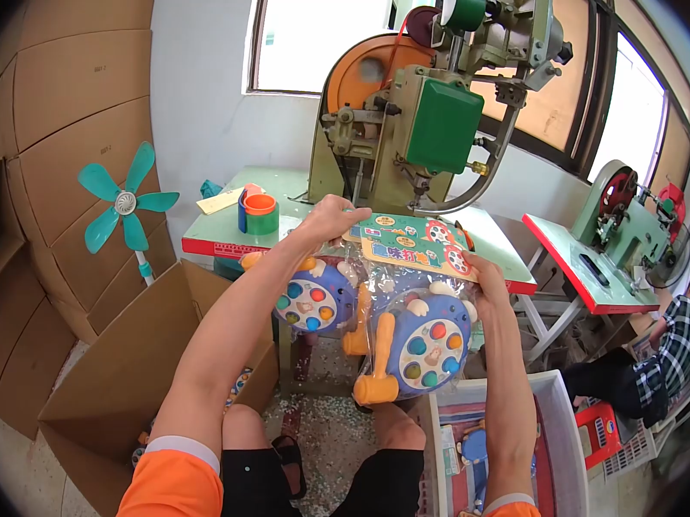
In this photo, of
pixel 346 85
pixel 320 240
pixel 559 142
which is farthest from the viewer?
pixel 559 142

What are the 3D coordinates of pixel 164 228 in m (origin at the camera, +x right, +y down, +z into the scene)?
(-0.981, -0.167, 1.194)

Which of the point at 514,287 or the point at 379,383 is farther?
the point at 514,287

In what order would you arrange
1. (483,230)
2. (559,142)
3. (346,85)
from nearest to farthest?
(346,85)
(483,230)
(559,142)

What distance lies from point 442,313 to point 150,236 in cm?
130.9

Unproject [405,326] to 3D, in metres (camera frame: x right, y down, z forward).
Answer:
(0.083, 0.094, 0.351)

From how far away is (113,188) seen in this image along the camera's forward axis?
1.921ft

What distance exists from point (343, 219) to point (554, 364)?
153.9cm

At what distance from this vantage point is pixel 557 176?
943 millimetres

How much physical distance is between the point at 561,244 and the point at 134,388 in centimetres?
155.3

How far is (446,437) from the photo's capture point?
85.9cm

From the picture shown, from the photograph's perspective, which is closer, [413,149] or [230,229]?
[413,149]

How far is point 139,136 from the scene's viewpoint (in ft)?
2.911

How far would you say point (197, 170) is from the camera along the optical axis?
43.91 inches

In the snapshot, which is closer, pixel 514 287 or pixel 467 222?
pixel 514 287

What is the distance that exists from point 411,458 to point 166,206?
107.8 centimetres

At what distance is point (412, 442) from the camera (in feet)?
1.454

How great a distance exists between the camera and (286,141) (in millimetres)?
993

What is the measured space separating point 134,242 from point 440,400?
48.11 inches

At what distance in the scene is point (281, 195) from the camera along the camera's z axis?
798 millimetres

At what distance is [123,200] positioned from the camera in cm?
61.9

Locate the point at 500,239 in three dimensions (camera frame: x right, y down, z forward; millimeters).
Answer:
(520, -65, 782)

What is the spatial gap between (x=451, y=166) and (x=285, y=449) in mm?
986
